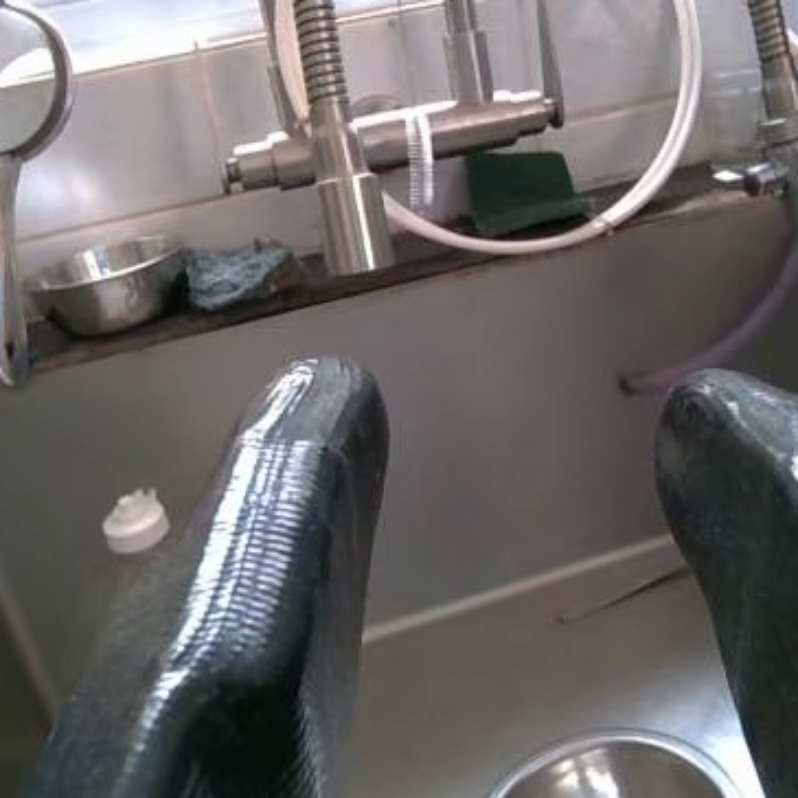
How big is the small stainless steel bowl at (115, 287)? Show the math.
Physical span: about 7.6 cm
Endpoints: (35, 305), (183, 273)
Apparent span = sqrt((183 - 35)^2 + (305 - 273)^2) = 151 px
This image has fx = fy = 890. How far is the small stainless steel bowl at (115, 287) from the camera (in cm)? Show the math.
Distance = focal length * physical span / apparent span = 890 * 7.6 / 151 = 44.8 cm
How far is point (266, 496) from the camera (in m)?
0.07
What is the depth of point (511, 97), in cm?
49.1
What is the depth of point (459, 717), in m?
0.50
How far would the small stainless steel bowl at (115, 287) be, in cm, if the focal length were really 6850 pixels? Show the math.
Distance = focal length * physical span / apparent span = 6850 * 7.6 / 151 = 344.8 cm
